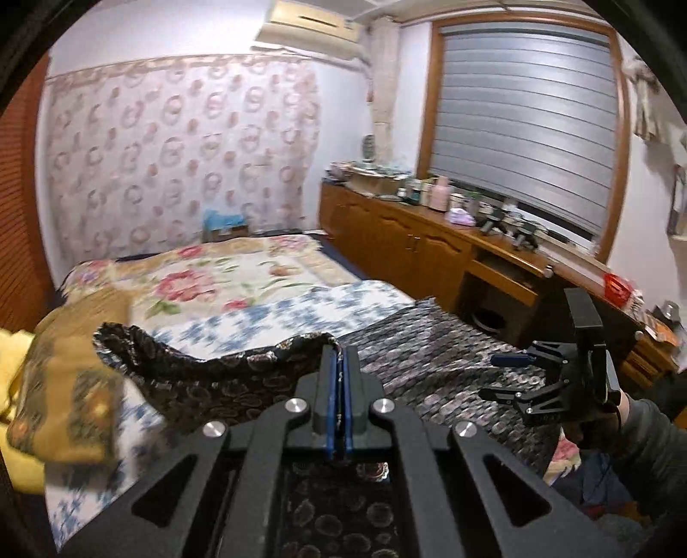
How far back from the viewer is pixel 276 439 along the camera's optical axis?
6.2 centimetres

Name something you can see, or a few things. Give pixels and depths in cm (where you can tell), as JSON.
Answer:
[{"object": "yellow plush", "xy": [6, 368]}, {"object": "wooden cabinet", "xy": [429, 249], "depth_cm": 140.4}, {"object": "tan pillow", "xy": [56, 386]}, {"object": "rose-printed quilt", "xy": [206, 274], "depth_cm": 104.3}, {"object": "blue-flowered white sheet", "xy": [300, 309], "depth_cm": 44.7}]

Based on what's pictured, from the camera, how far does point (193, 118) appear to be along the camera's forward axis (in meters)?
1.363

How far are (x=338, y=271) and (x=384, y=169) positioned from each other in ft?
3.008

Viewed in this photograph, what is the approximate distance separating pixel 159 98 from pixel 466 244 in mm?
2146

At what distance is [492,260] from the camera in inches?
46.27

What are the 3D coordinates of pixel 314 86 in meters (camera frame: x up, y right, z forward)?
(1.606, -0.207, 1.682)

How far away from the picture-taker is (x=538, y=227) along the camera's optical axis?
110.5 cm

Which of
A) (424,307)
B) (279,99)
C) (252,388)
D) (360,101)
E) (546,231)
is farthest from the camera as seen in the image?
(360,101)

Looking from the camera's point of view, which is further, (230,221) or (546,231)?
(230,221)

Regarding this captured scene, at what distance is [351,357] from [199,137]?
6.571 feet

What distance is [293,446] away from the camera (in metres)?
0.063

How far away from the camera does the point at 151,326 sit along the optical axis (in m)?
0.701

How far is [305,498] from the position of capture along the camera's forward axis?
0.589ft

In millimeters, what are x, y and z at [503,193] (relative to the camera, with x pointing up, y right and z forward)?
(586, 1033, 1373)

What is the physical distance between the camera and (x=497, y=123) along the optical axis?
1.237m

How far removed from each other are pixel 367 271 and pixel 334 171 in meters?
0.856

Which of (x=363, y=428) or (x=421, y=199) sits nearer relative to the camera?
(x=363, y=428)
